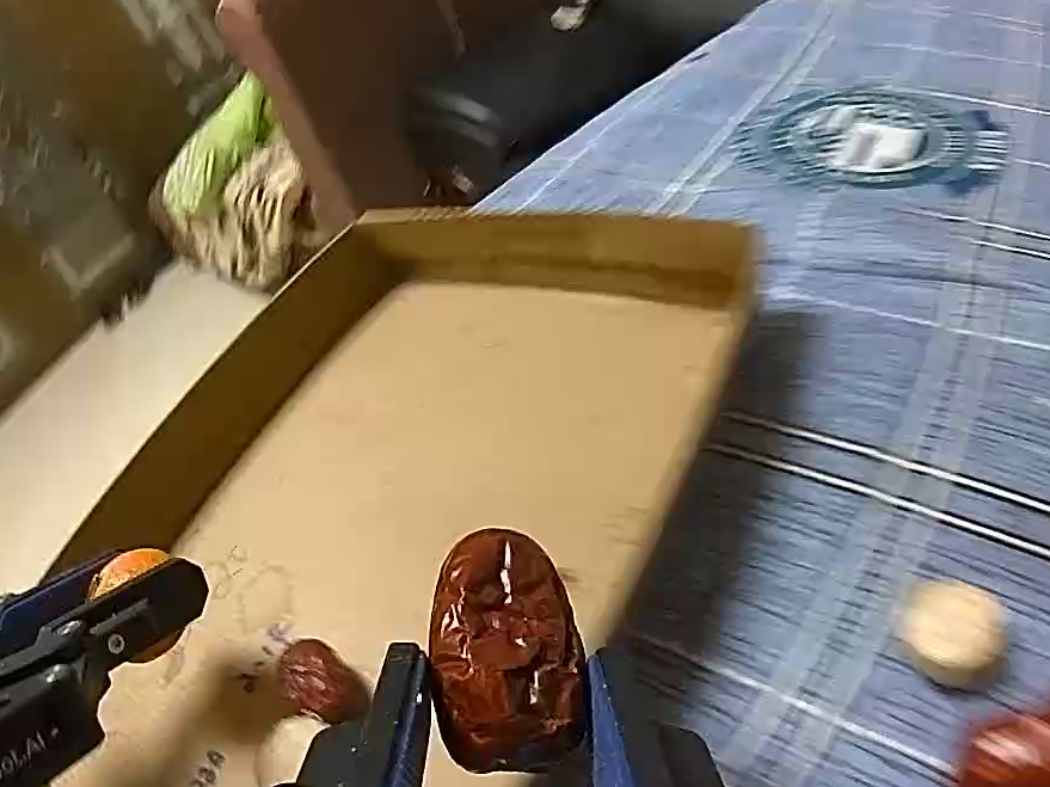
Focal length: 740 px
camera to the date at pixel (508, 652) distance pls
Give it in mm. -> About 116 mm.
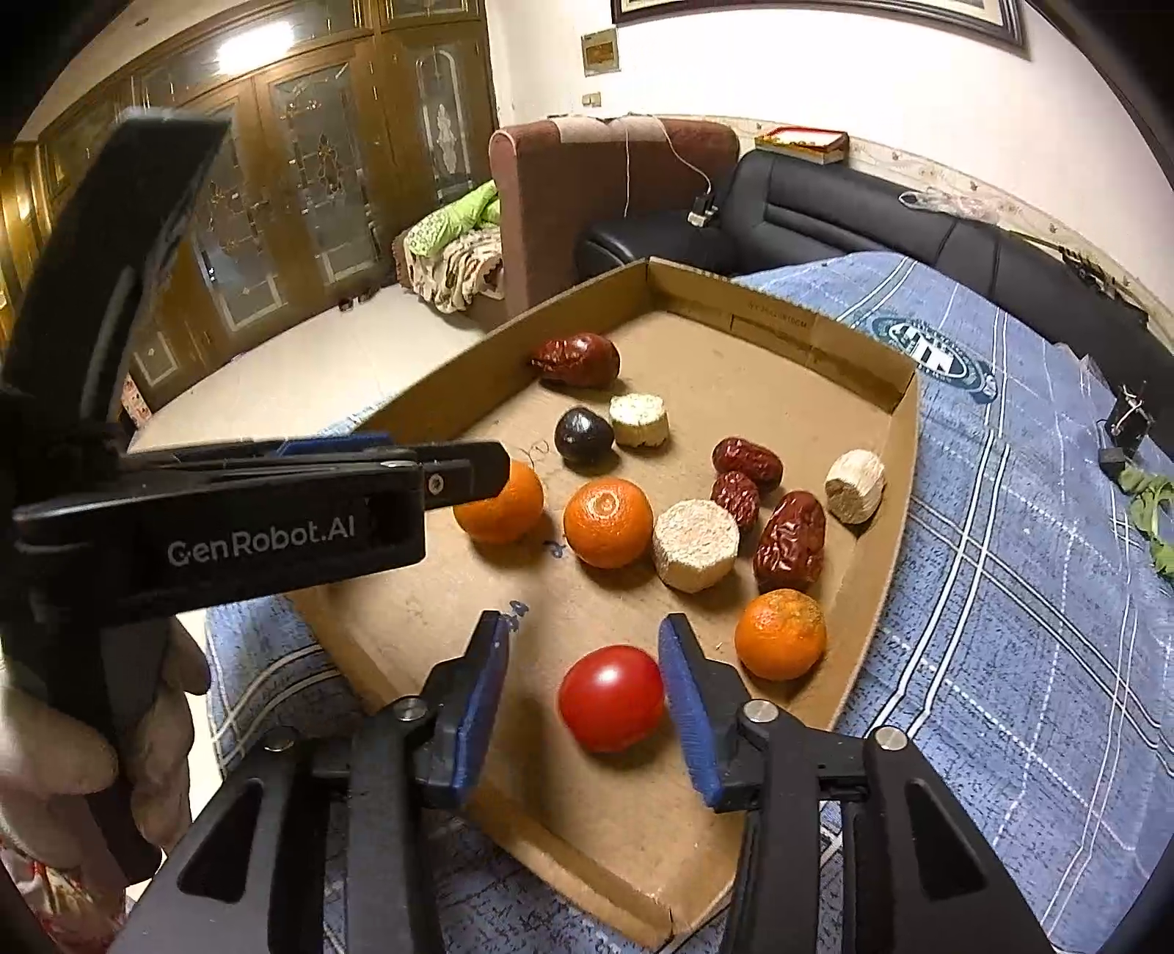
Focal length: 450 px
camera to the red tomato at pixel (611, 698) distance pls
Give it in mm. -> About 111 mm.
